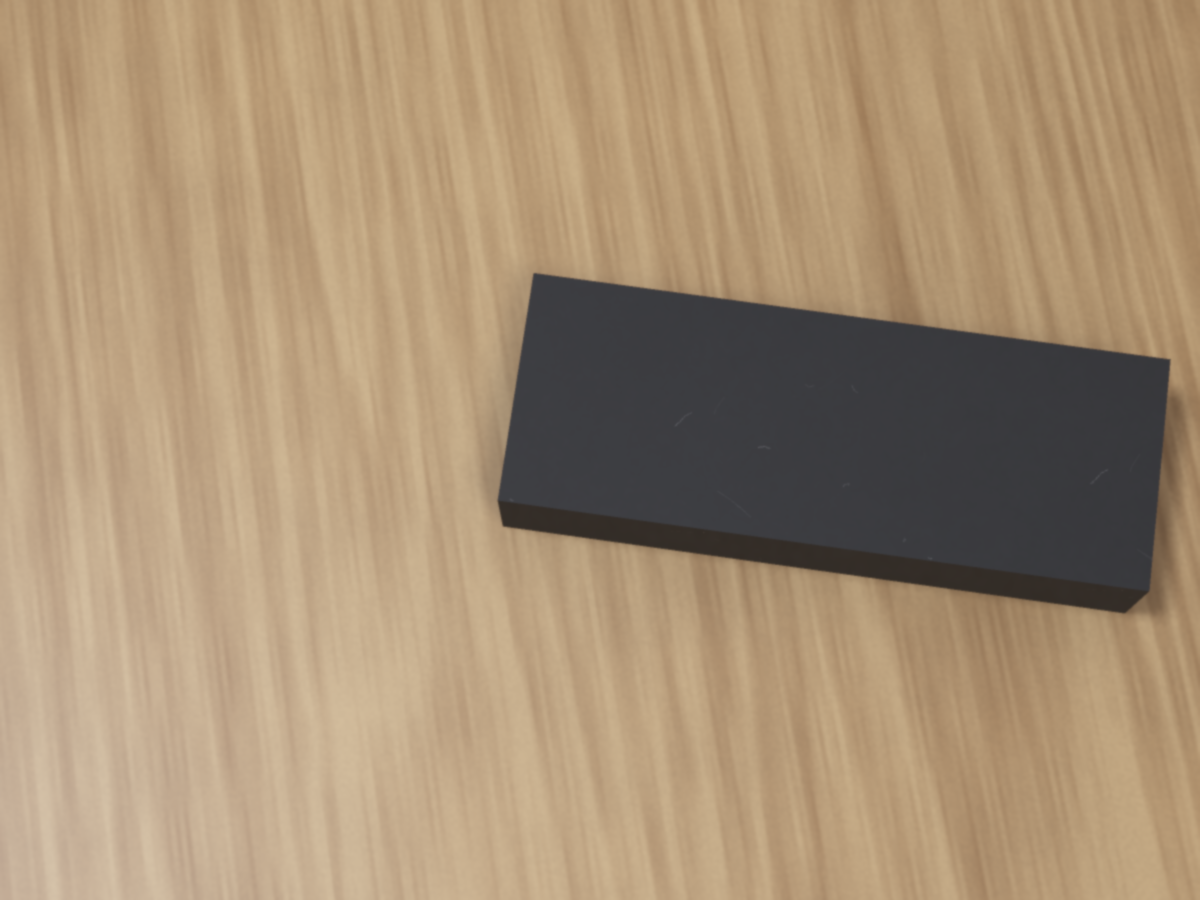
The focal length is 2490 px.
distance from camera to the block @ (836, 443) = 35.7 centimetres
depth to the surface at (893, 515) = 35.4 centimetres
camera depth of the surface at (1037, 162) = 38.5 centimetres
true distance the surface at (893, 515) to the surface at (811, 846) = 5.0 centimetres
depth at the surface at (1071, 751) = 36.3 centimetres
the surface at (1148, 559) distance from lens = 35.2 centimetres
